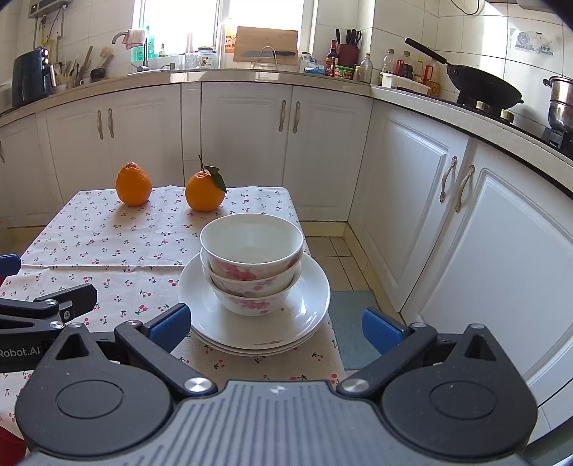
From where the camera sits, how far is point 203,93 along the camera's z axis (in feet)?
3.117

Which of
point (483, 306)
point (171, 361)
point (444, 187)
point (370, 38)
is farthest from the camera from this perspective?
point (370, 38)

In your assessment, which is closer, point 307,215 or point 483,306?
point 483,306

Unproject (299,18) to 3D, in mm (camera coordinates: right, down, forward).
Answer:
(134, -1398, 1193)

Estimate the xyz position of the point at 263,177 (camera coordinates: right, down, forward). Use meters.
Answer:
(-0.064, -0.321, 1.228)

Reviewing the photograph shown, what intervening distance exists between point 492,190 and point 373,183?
66.4 cm

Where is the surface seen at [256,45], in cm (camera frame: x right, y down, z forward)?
(-11.7, -111.3, 117.7)

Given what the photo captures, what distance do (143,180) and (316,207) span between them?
990mm

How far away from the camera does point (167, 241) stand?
44.0 cm

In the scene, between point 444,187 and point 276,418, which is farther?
point 444,187

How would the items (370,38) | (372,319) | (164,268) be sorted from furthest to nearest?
(370,38), (164,268), (372,319)

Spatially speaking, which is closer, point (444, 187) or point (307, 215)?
point (444, 187)

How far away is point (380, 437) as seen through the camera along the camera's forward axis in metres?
0.036

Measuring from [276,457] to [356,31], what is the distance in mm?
1729

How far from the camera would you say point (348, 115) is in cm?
107.3

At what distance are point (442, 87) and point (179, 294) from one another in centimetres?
160.3

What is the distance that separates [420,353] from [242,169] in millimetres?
1202

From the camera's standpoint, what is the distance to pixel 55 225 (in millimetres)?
439

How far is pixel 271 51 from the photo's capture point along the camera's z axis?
1194 mm

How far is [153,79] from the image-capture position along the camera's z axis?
84.2 centimetres

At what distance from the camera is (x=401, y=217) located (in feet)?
2.989

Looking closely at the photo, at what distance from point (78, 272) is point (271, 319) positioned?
1.069 ft

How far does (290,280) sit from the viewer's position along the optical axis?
0.272 m
